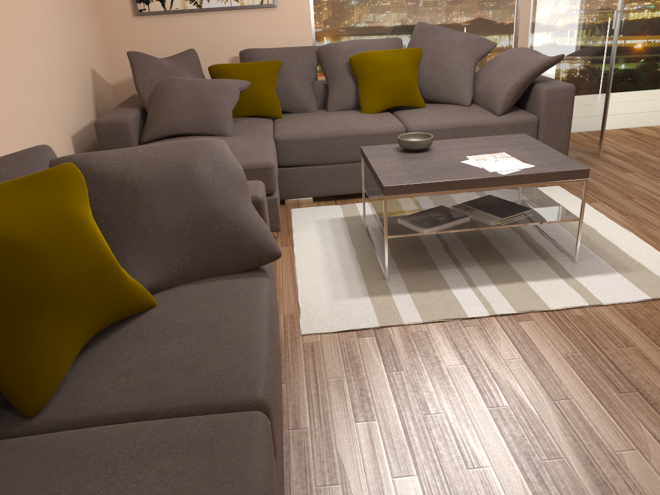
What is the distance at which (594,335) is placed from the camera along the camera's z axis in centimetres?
260

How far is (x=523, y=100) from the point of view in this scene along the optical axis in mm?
4616

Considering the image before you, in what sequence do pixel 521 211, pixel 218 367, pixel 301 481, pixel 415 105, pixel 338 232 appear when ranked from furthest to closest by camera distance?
pixel 415 105 → pixel 338 232 → pixel 521 211 → pixel 301 481 → pixel 218 367

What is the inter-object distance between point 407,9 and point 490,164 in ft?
9.16

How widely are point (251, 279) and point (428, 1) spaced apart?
4214 mm

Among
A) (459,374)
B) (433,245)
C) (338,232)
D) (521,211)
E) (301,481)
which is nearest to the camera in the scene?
(301,481)

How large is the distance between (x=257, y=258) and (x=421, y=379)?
0.86 metres

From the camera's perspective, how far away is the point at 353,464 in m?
1.98

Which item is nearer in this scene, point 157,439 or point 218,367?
point 157,439

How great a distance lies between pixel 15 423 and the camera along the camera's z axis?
4.77ft

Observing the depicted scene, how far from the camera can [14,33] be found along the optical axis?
343 centimetres

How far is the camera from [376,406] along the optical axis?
225cm

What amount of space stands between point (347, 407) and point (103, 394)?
1026mm

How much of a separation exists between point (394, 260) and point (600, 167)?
8.25ft

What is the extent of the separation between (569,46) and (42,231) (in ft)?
16.4

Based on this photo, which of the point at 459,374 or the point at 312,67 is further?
the point at 312,67

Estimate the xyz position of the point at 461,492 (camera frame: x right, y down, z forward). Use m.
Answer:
(0.42, 0.79, 1.85)

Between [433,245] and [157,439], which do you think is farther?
[433,245]

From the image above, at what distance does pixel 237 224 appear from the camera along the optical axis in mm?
2138

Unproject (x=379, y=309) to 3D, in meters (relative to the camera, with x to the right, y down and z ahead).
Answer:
(0.25, 0.32, 2.91)

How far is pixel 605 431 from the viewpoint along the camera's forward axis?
2.05m

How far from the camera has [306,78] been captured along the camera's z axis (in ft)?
16.2

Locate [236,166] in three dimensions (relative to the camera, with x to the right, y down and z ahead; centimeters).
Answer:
(-37, -32, 228)
